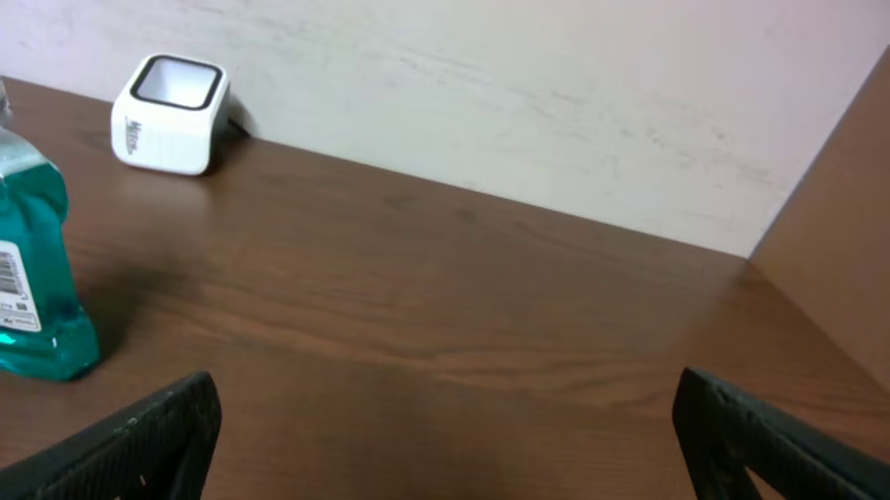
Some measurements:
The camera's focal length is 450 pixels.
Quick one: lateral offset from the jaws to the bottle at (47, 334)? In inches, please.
Best guess: 8 inches left.
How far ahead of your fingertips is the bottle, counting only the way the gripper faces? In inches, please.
Approx. 4 inches.
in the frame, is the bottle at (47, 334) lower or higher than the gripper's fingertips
The bottle at (47, 334) is higher in the frame.
